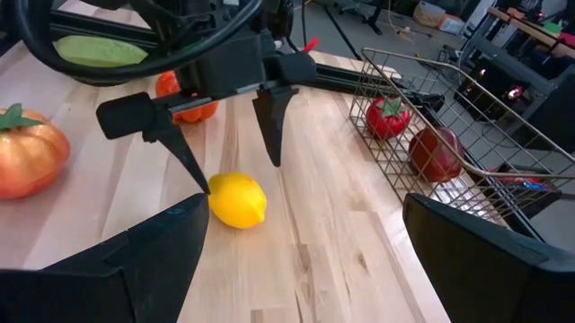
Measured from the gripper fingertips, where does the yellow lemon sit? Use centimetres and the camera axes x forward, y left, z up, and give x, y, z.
(17.0, 5.6, -2.2)

